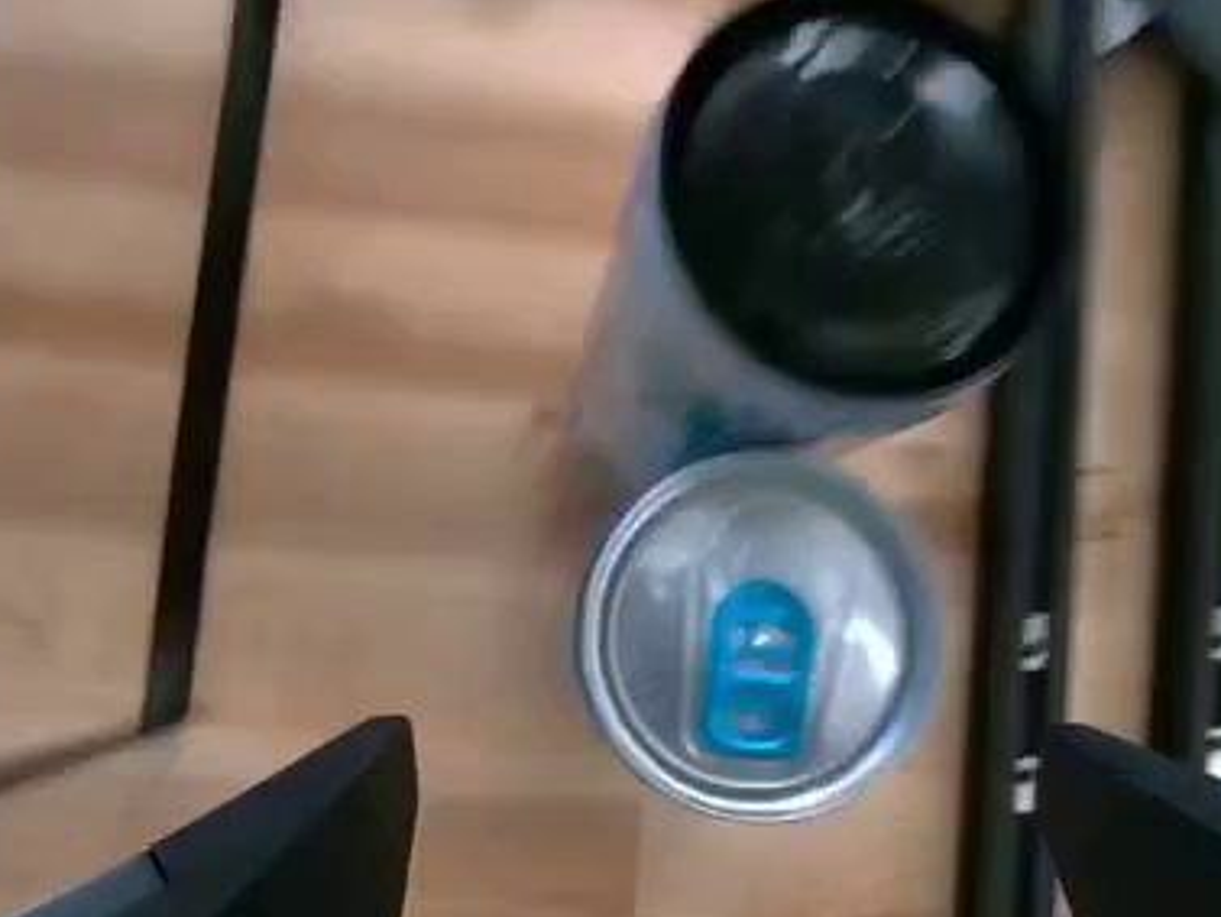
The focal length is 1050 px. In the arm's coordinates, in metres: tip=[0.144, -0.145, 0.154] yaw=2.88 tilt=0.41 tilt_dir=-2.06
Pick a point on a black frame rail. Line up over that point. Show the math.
Black frame rail: pixel (1203, 484)
Spot straight below the gripper: (705, 721)
Offset right in the picture ≈ 0.161 m
Offset up in the picture ≈ 0.052 m
Picture right, in the arm's axes = (cos(yaw), sin(yaw)) = (cos(2.88), sin(2.88)) = (-0.966, 0.259)
Picture up, in the arm's axes = (-sin(yaw), cos(yaw)) = (-0.259, -0.966)
Move = offset right * picture right + offset up * picture up = 0.161 * (-0.966, 0.259) + 0.052 * (-0.259, -0.966) = (-0.169, -0.009) m
New position = tip + move = (0.144, -0.145) + (-0.169, -0.009) = (-0.025, -0.154) m
Length of the move = sqrt((-0.169)^2 + (-0.009)^2) = 0.169 m
Lined up before moving (within 0.02 m)? 0.169 >= 0.02, so no
